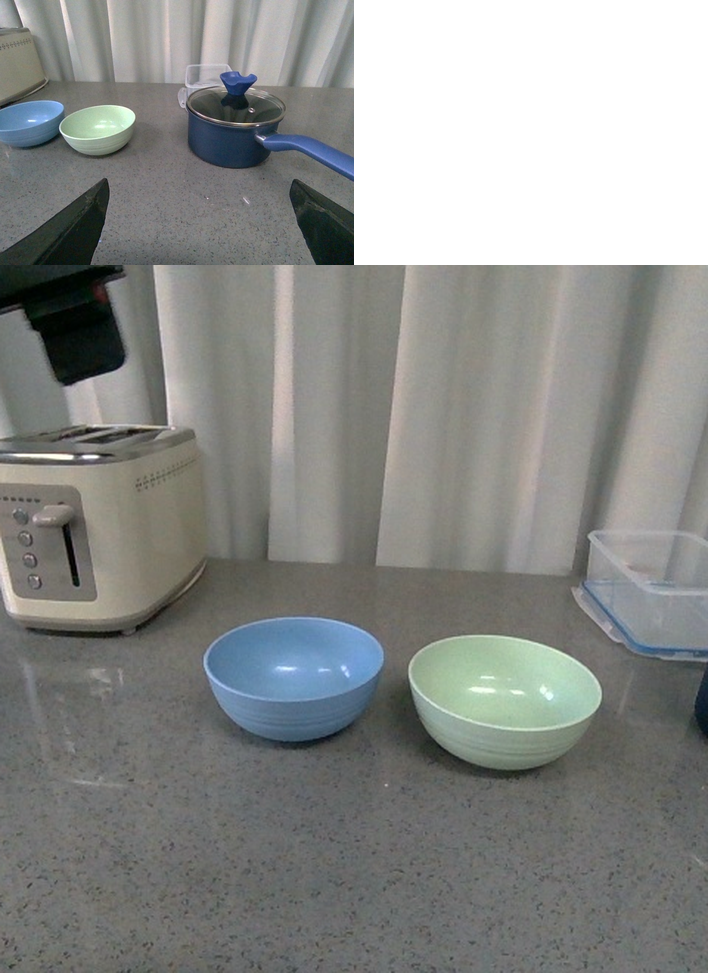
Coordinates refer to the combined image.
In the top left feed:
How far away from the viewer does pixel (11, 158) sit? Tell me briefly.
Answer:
The distance between the lens and pixel (11, 158) is 39.8 cm.
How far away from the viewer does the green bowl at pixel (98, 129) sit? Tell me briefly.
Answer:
The distance between the lens and the green bowl at pixel (98, 129) is 45.8 cm.
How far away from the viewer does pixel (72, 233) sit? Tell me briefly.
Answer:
The distance between the lens and pixel (72, 233) is 7.0 cm.
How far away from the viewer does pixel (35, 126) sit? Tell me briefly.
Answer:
The distance between the lens and pixel (35, 126) is 39.1 cm.
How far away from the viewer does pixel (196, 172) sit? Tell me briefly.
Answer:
The distance between the lens and pixel (196, 172) is 36.3 cm.
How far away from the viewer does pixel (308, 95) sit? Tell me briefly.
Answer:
The distance between the lens and pixel (308, 95) is 67.2 cm.
